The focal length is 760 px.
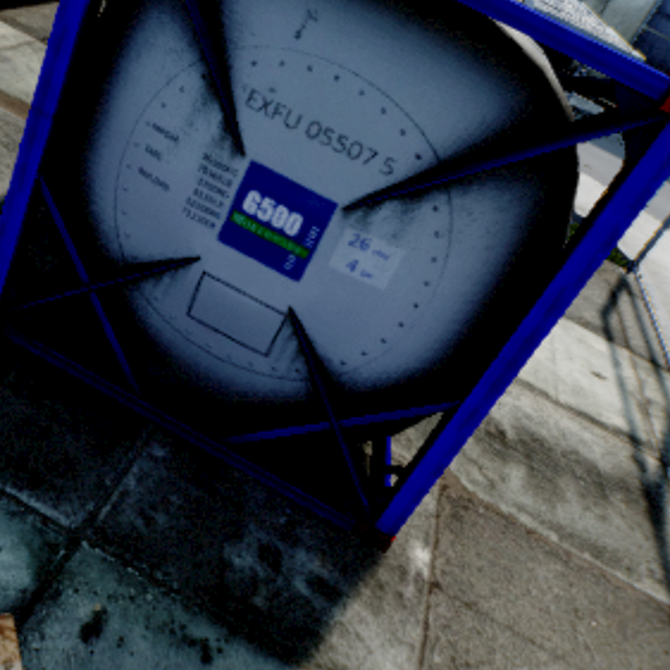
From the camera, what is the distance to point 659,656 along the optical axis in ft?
17.3

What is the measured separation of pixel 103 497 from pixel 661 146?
10.6 feet

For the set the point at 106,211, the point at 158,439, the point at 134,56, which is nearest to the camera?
the point at 134,56

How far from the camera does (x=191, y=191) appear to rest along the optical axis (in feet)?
12.9

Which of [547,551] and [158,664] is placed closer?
[158,664]

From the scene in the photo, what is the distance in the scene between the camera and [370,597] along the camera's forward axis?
4471 millimetres

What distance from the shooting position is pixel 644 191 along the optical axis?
353 cm

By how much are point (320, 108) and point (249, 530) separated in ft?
7.78

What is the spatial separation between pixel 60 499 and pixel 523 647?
280 centimetres

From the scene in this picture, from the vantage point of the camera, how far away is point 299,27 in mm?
3570

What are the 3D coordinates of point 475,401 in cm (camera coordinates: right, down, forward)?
(72, 33, 419)

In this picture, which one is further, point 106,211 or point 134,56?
point 106,211

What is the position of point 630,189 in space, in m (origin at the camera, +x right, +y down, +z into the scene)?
(1.30, -0.67, 3.54)

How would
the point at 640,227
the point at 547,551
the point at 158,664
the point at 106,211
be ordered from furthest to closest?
the point at 640,227 → the point at 547,551 → the point at 106,211 → the point at 158,664

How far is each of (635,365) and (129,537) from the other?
21.8 ft

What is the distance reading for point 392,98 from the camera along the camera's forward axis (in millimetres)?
3627

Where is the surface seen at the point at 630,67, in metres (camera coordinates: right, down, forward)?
(1.23, -1.14, 3.30)

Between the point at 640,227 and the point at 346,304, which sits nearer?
the point at 346,304

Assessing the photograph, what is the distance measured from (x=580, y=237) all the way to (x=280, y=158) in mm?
1482

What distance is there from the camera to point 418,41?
3.55m

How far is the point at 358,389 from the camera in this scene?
14.6ft

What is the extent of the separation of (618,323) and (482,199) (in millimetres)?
6615

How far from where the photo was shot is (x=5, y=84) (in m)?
7.43
